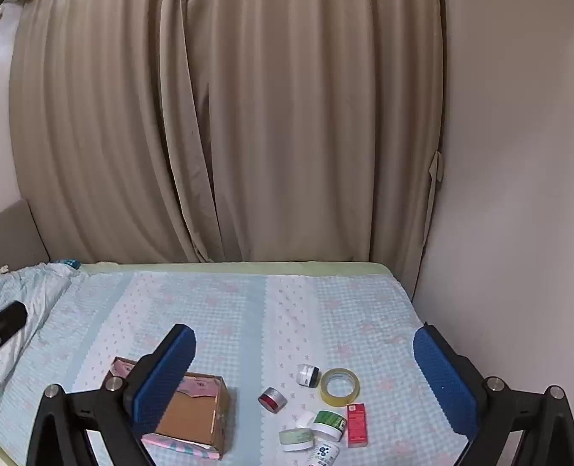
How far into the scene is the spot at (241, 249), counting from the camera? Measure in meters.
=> approx. 1.138 meters
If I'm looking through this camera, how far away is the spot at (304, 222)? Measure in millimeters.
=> approx. 1009 millimeters
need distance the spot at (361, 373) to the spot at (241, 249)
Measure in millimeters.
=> approx. 733 millimeters
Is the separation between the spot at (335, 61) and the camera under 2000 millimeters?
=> yes
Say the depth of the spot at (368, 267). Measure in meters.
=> approx. 1.029 meters
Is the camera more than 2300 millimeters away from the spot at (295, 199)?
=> no
